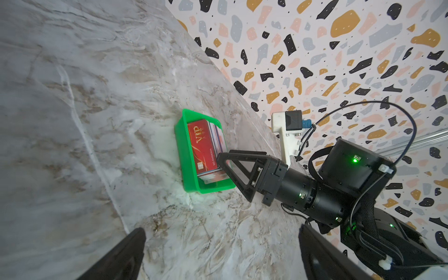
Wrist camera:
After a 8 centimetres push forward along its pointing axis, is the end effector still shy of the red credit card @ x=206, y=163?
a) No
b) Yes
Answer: b
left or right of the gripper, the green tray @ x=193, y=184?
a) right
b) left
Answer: b
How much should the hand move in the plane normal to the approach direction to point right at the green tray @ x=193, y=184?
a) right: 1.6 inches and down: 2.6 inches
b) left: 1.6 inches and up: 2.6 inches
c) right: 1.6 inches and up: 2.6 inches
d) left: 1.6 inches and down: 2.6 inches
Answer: d
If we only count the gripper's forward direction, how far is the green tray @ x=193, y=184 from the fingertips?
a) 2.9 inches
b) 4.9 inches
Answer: b
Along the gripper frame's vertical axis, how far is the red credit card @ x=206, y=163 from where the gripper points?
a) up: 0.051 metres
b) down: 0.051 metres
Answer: b
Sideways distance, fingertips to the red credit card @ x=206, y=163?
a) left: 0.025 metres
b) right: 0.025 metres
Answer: a
